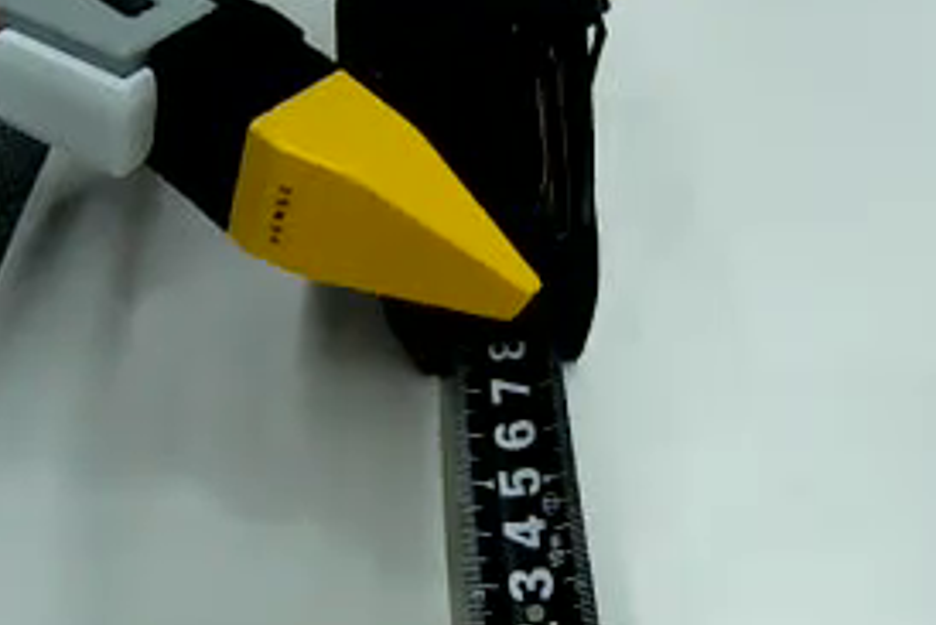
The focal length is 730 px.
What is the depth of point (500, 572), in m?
0.117
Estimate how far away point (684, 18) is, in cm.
23.0
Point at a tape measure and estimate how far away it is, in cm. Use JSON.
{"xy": [520, 568], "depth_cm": 11.7}
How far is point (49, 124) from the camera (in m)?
0.097
